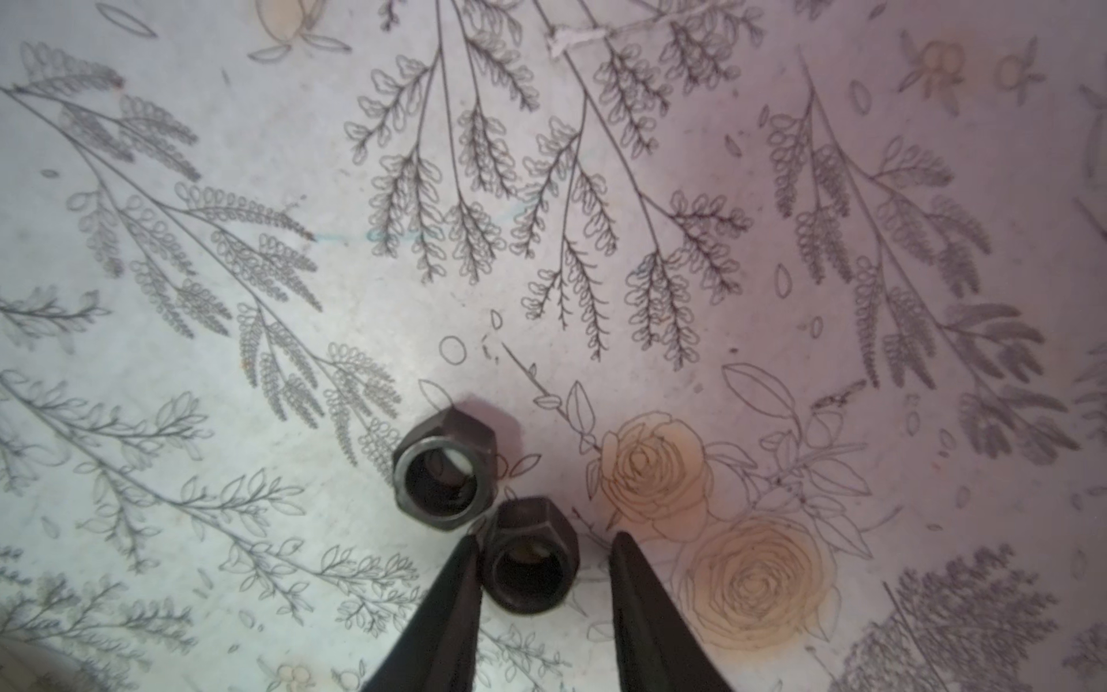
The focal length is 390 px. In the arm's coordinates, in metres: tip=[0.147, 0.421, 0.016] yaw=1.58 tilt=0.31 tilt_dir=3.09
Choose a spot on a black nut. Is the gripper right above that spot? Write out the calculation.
Black nut: pixel (532, 551)
Spot straight below the gripper: (542, 560)
Offset right in the picture ≈ -0.003 m
Offset up in the picture ≈ 0.002 m
Picture right, in the arm's axes = (cos(yaw), sin(yaw)) = (cos(1.58), sin(1.58)) = (-0.009, 1.000)
Picture up, in the arm's axes = (-sin(yaw), cos(yaw)) = (-1.000, -0.009)
Move = offset right · picture right + offset up · picture up = -0.003 · (-0.009, 1.000) + 0.002 · (-1.000, -0.009) = (-0.002, -0.003) m
Target = tip + move = (0.147, 0.421) + (-0.002, -0.003) = (0.145, 0.418) m
Distance to move = √((-0.002)² + (-0.003)²) = 0.004 m
Lined up (within 0.02 m)? 0.004 < 0.02, so yes
